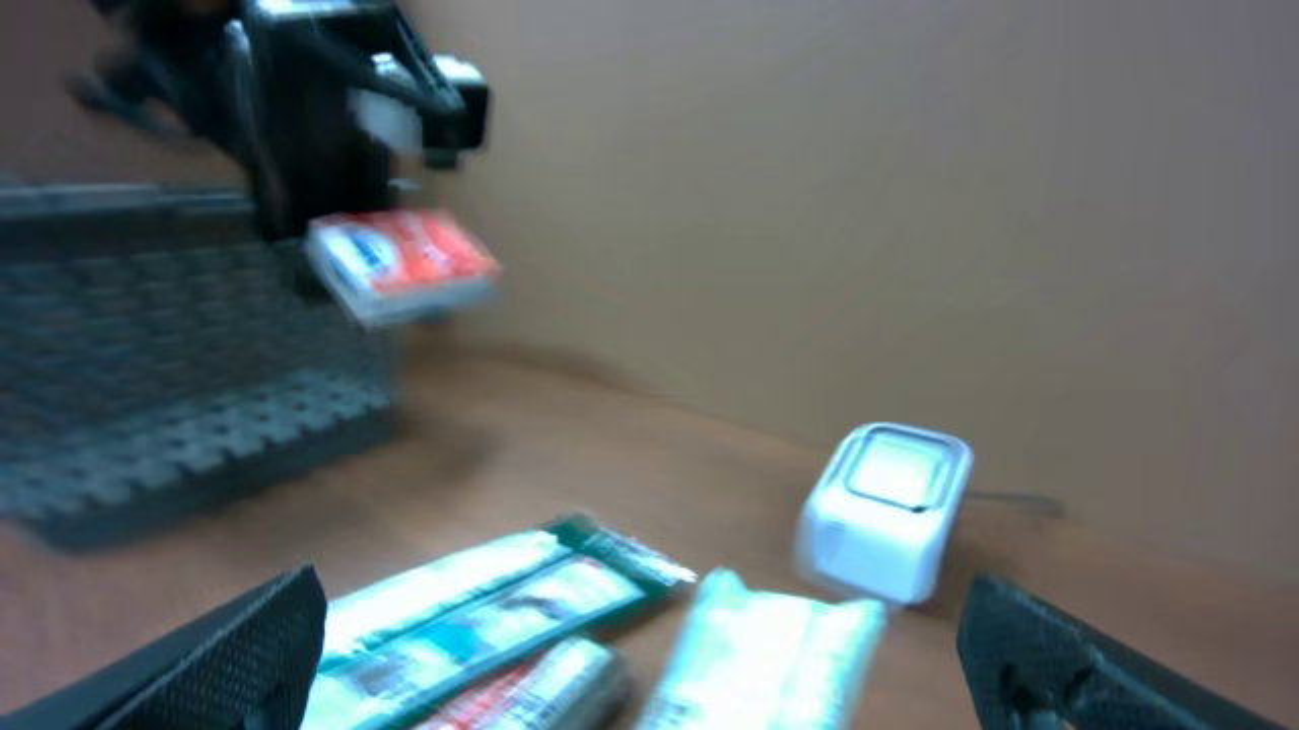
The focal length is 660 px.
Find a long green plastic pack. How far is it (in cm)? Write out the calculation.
Position in the image: (774, 651)
Opposite edges: (677, 648), (860, 686)
Span in the image = sqrt((860 - 677)^2 + (686 - 648)^2) = 187 px
Physical span: about 7.8 cm
Distance = focal length * physical span / span in the image = 660 * 7.8 / 187 = 27.5 cm
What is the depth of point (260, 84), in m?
0.28
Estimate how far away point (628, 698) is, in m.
0.39
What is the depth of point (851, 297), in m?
0.65
